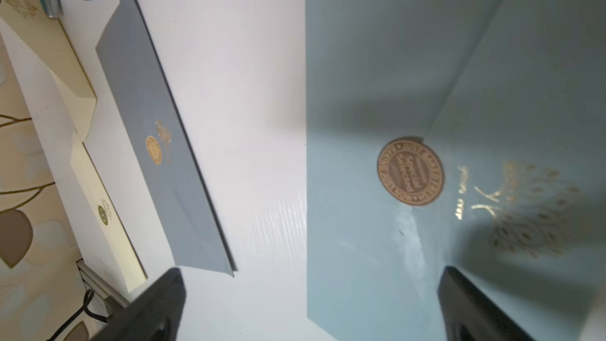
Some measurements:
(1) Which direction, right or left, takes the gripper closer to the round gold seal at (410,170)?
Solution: right
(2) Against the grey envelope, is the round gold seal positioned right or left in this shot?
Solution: right
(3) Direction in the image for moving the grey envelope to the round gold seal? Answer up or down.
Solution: down
